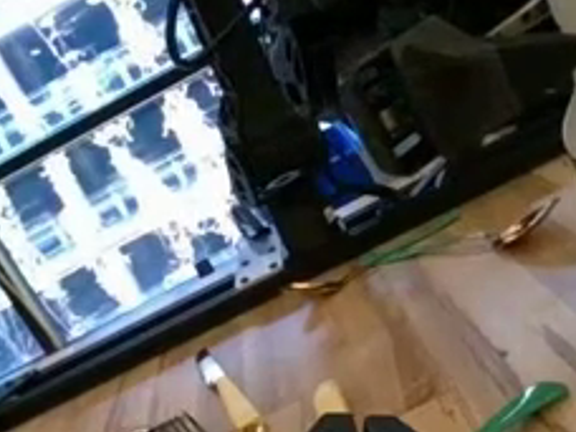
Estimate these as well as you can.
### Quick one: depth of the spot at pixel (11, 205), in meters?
3.63 m from the camera.

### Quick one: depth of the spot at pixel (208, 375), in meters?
0.71 m from the camera.

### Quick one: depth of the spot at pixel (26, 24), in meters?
3.53 m from the camera.

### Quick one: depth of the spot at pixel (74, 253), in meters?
3.70 m from the camera.

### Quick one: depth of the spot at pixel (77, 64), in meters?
3.56 m from the camera.

